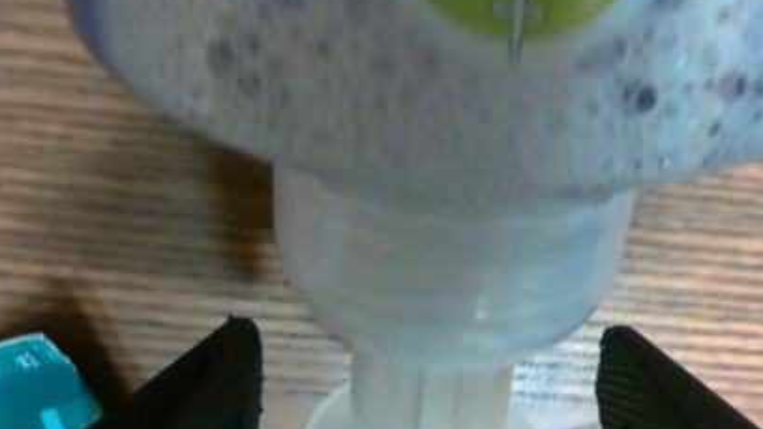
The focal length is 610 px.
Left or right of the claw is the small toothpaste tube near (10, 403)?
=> Should be left.
